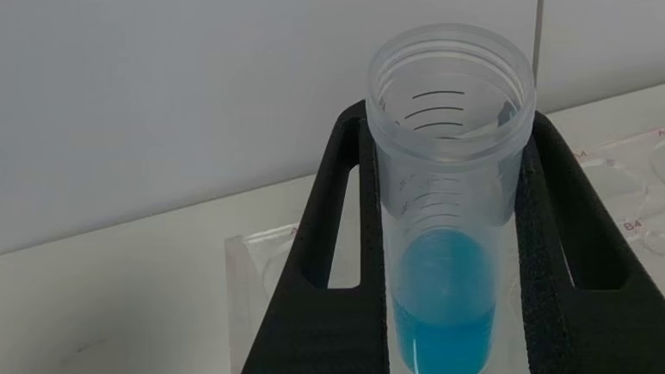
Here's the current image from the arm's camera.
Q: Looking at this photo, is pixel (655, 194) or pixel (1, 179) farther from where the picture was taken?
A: pixel (1, 179)
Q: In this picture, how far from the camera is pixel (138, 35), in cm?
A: approximately 26.2 centimetres
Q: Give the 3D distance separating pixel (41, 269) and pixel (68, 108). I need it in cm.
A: approximately 10.5 centimetres
